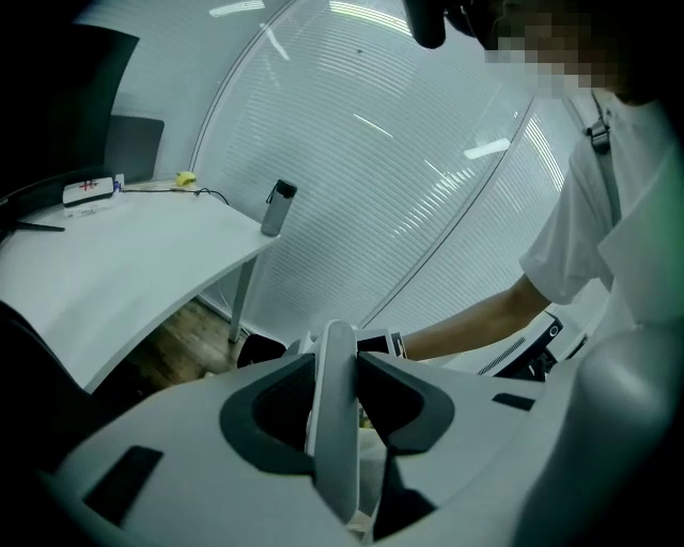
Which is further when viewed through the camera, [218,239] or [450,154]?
[450,154]

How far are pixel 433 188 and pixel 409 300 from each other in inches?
20.00

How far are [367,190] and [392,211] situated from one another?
0.124 meters

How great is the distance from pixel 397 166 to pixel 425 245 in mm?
332

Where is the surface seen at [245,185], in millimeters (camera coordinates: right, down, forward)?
(-410, -383, 580)

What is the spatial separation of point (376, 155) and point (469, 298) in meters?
0.803

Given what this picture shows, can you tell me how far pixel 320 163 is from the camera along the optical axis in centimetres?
52.7

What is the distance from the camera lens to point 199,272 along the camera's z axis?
11.29 inches

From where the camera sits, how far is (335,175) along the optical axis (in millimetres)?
543

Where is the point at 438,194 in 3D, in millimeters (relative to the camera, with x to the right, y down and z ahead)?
(375, -306, 526)

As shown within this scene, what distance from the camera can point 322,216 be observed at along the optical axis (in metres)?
0.617

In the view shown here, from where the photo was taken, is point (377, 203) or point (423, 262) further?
point (423, 262)

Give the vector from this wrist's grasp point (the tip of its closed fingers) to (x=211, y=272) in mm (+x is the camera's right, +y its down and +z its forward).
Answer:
(-302, -57, 198)

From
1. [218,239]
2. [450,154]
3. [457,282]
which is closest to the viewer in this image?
[218,239]

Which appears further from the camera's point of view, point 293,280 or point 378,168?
point 293,280

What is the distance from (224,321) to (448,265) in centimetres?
134.7

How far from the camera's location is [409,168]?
1.638ft

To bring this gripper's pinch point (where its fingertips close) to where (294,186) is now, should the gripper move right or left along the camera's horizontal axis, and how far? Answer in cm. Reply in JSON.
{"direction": "left", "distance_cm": 16.0}

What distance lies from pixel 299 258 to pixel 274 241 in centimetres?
16.0

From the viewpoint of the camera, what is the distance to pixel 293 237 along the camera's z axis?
0.670 meters

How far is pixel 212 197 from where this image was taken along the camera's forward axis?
1.768ft

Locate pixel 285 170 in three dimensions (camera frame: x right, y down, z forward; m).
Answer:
(-0.214, -0.407, 0.546)

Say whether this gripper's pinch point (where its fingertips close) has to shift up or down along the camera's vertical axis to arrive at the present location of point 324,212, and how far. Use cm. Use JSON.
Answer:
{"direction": "up", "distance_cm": 30.0}

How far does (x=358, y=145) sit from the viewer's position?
0.485 metres

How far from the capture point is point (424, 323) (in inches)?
31.43

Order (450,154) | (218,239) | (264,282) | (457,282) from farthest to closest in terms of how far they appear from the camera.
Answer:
(264,282), (457,282), (450,154), (218,239)

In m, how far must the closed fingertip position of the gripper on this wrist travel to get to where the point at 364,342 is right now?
0.062
